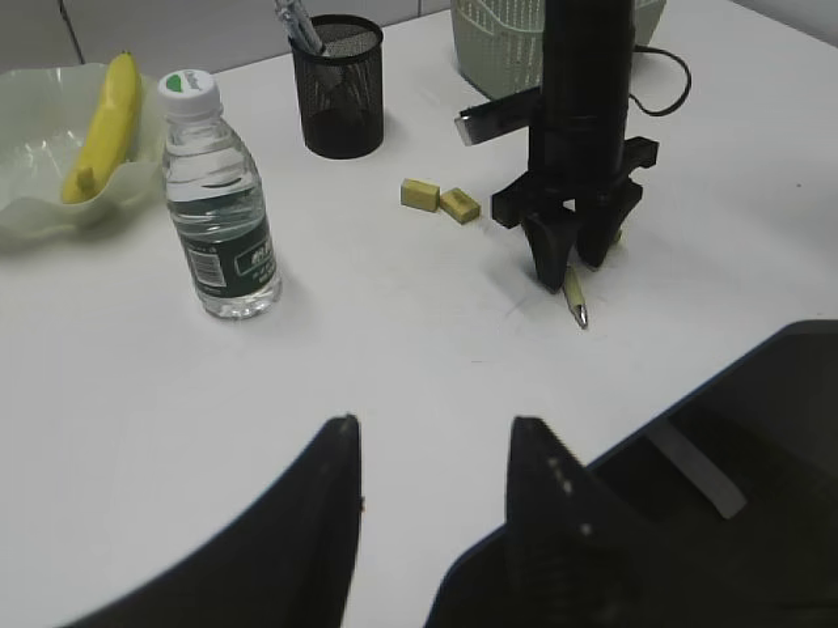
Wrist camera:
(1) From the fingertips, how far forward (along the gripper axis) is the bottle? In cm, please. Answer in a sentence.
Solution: In the gripper's forward direction, the gap from the tips to the bottle measures 28.3 centimetres.
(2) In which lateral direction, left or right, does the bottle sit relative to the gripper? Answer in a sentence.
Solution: To bring the tool in line with the bottle, nudge it left.
